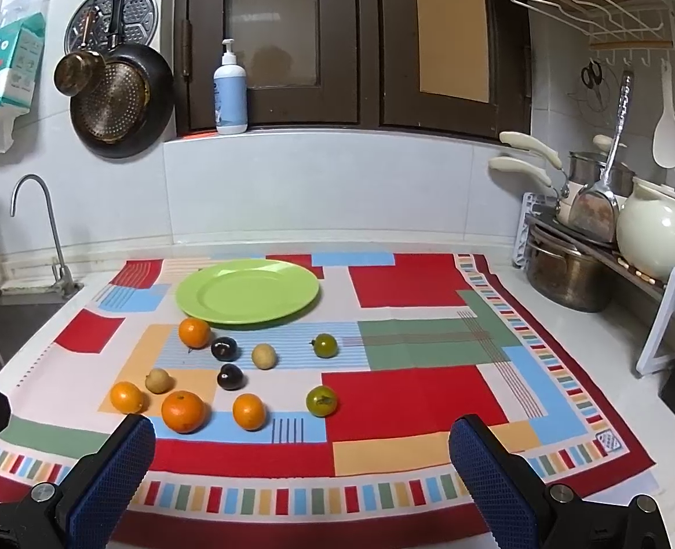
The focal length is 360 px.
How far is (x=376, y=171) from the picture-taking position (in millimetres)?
638

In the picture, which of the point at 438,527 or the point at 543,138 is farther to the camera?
the point at 543,138

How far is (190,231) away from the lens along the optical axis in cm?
64.6

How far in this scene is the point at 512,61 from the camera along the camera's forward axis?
2.030 feet

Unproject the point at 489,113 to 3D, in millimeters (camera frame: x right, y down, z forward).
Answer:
(334, -352, 668)

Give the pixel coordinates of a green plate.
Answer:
(247, 291)

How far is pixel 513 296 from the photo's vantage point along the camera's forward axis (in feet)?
1.899

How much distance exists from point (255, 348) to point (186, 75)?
0.548 metres

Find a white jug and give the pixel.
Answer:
[657, 235]

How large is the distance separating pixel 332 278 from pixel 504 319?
0.962ft

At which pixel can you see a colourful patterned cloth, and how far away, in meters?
[413, 410], 0.329 meters

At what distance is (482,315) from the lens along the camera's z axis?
1.692 ft

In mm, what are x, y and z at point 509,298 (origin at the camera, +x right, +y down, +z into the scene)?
(301, 35, 573)

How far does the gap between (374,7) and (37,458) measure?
0.869m

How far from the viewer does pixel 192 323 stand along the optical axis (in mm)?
396

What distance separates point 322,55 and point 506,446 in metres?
0.690

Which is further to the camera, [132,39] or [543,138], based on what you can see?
[543,138]

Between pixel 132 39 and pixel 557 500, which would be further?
pixel 132 39

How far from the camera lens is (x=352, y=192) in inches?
25.63

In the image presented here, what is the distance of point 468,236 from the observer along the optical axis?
705 millimetres
